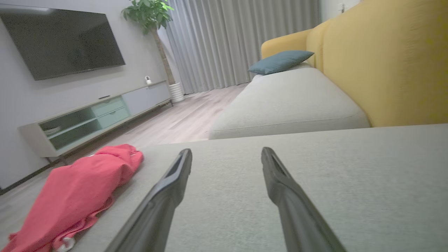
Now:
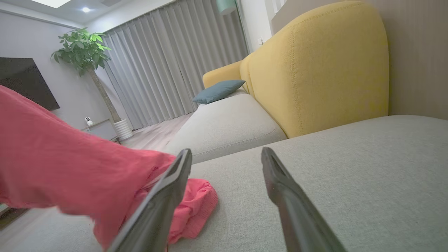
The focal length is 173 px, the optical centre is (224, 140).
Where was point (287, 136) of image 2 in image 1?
[371, 124]
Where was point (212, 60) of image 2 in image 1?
[274, 27]
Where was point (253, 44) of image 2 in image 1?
[328, 10]
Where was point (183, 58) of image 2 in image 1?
[244, 22]
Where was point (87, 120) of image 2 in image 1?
[147, 79]
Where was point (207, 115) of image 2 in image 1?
[267, 87]
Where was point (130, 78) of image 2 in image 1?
[187, 41]
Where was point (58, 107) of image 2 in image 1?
[123, 63]
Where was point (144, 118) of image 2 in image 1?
[195, 84]
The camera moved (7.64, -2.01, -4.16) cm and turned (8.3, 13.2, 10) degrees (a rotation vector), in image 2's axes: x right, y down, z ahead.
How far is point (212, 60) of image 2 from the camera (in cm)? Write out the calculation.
Same point in image 1: (274, 27)
Lens distortion: small
With the camera's turn undone = (274, 27) rotated by (-8.3, -13.2, -10) degrees = (215, 59)
Disparity in x = 215 - 212 = 3 px, too small to triangulate
Depth ≈ 345.8 cm
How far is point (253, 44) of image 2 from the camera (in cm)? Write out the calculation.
Same point in image 1: (328, 10)
Lens distortion: small
With the camera's turn undone = (328, 10) rotated by (-8.3, -13.2, -10) degrees = (256, 44)
Disparity in x = 256 - 253 = 3 px, too small to triangulate
Depth ≈ 263.7 cm
